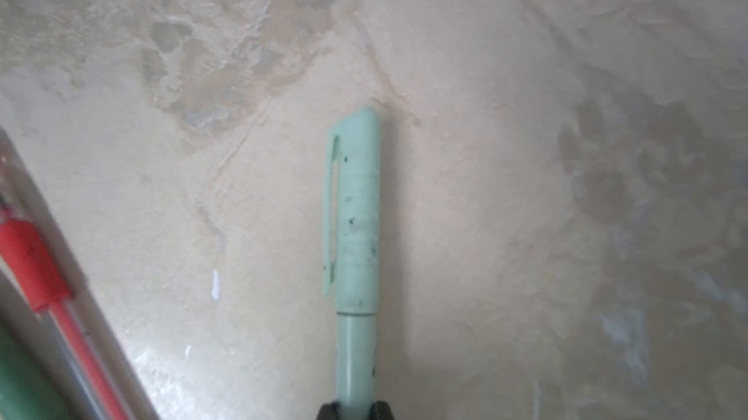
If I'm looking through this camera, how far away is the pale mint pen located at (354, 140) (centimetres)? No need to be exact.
Approximately 10 cm.
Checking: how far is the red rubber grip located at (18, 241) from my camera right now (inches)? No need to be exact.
Approximately 4 in.
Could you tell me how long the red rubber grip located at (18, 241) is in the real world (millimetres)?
Approximately 31 mm.
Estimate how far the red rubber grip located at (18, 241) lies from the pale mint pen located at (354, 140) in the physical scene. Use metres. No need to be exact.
Approximately 0.12 m.
